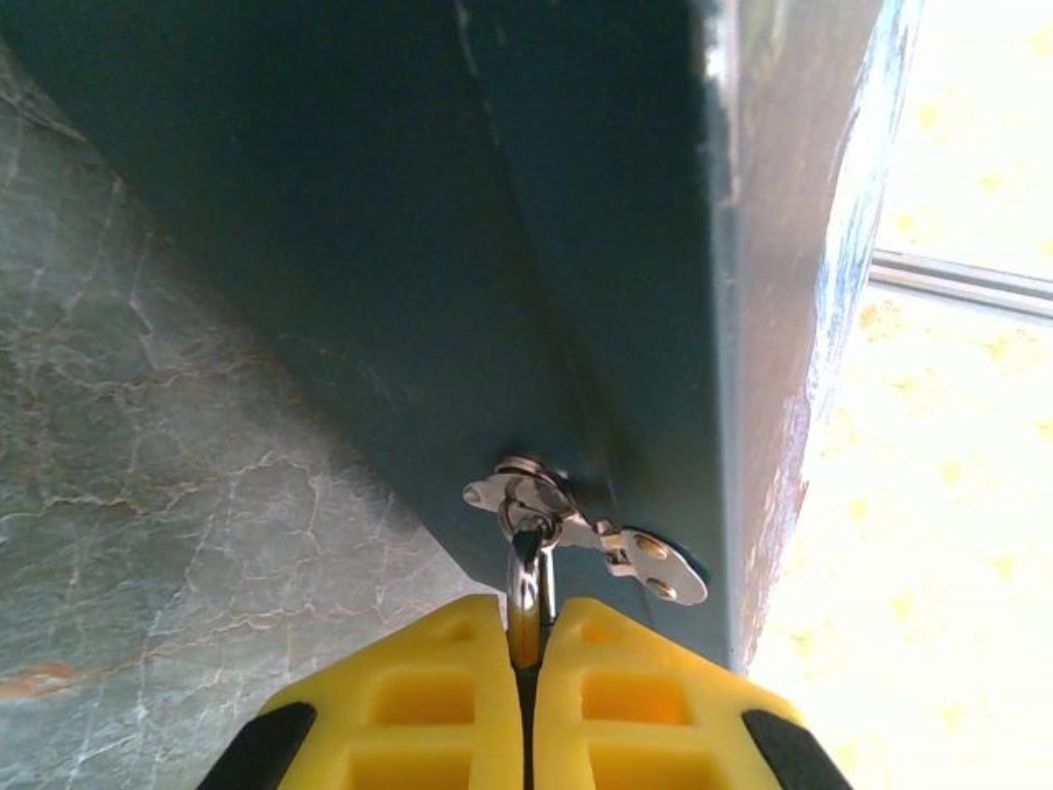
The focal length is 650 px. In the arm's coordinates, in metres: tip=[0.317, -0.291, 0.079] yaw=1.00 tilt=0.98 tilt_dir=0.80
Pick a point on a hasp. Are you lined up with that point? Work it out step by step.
Hasp: pixel (579, 529)
Spot straight below the gripper: (249, 469)
Gap right in the picture ≈ 0.018 m
Gap up in the picture ≈ 0.006 m, after correcting for the viewing angle (in raw pixels, the point is below the landing spot)
Picture right, in the arm's axes = (cos(yaw), sin(yaw)) = (cos(1.00), sin(1.00)) = (0.540, 0.841)
Picture up, in the arm's axes = (-sin(yaw), cos(yaw)) = (-0.841, 0.540)
Move = gap right × picture right + gap up × picture up = 0.018 × (0.540, 0.841) + 0.006 × (-0.841, 0.540) = (0.005, 0.018) m
Goal = tip + move = (0.317, -0.291) + (0.005, 0.018) = (0.322, -0.273) m
Distance to move = √(0.005² + 0.018²) = 0.019 m
Lined up (within 0.02 m)? 0.019 < 0.02, so yes
